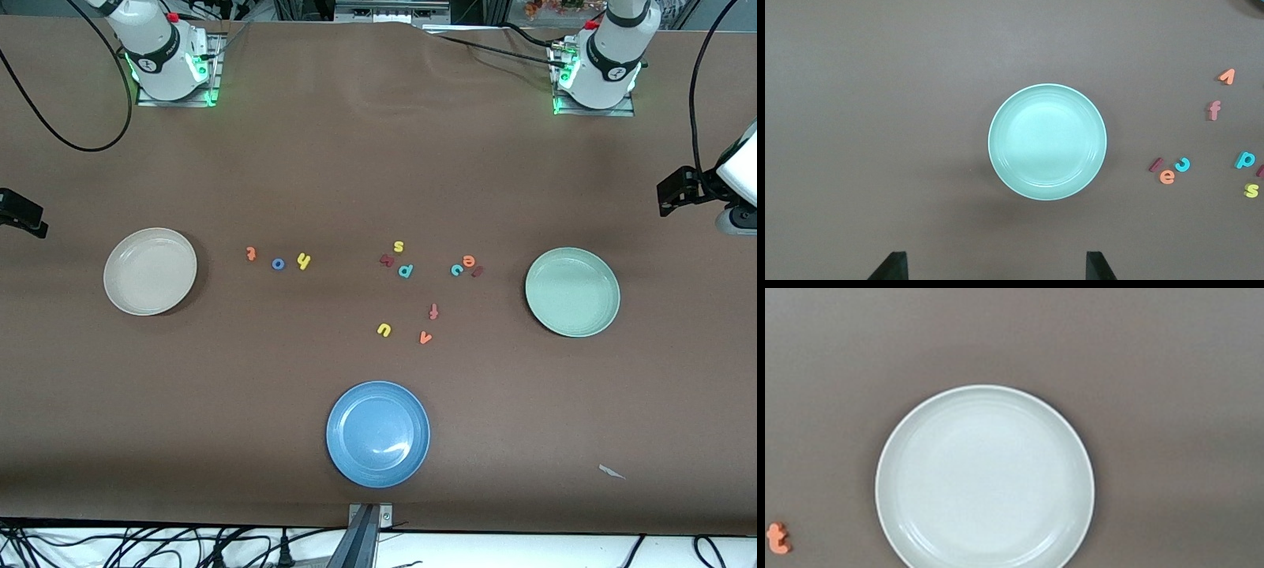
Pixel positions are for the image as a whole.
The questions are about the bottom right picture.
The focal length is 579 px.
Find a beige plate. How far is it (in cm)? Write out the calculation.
Position in the image: (984, 491)
Opposite edges: (875, 491), (1095, 491)
Apparent size = 1095 − 875 = 220 px
Real size ≈ 19.9 cm
Distance = focal length × real size / apparent size = 579 × 19.9 / 220 = 52.4 cm
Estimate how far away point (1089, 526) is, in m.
0.544
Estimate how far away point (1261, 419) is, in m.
0.522
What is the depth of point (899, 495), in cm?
54.0
